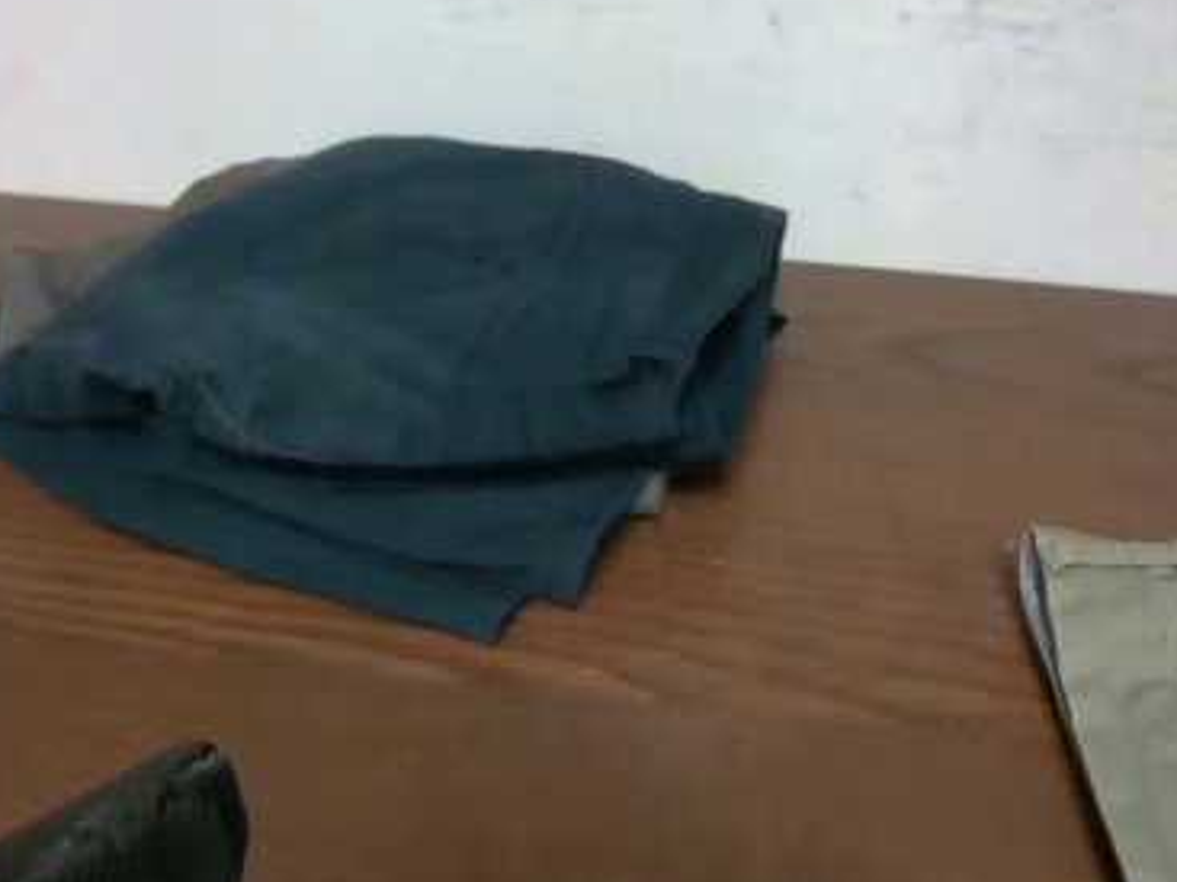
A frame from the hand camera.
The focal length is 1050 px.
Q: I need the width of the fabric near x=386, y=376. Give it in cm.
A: 25.2 cm.
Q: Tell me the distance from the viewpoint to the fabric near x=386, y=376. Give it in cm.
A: 39.0 cm.
